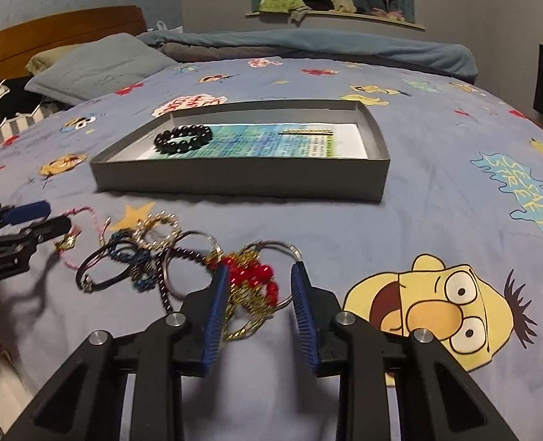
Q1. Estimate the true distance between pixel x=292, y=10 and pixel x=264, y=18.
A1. approx 0.275 m

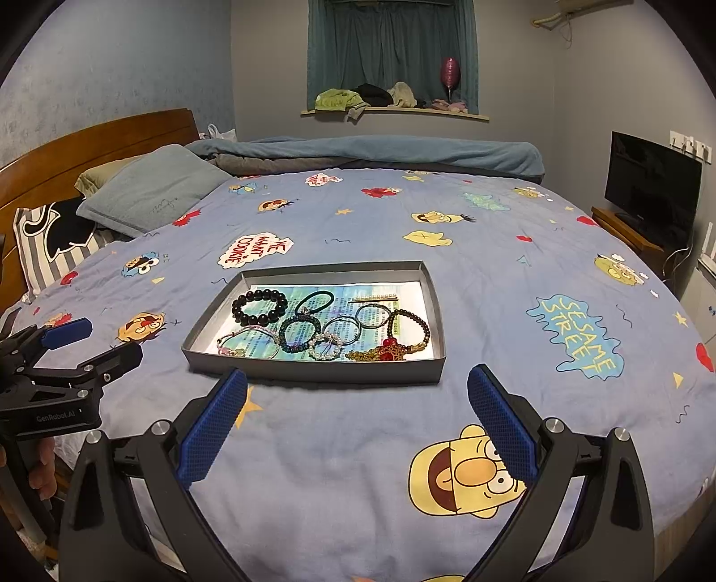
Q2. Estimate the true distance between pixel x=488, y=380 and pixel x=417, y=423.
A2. approx 0.155 m

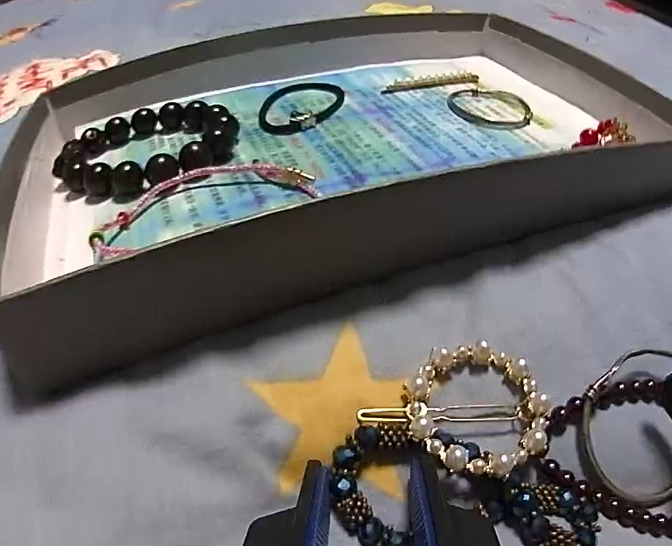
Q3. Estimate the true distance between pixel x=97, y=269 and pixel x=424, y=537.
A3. approx 0.091 m

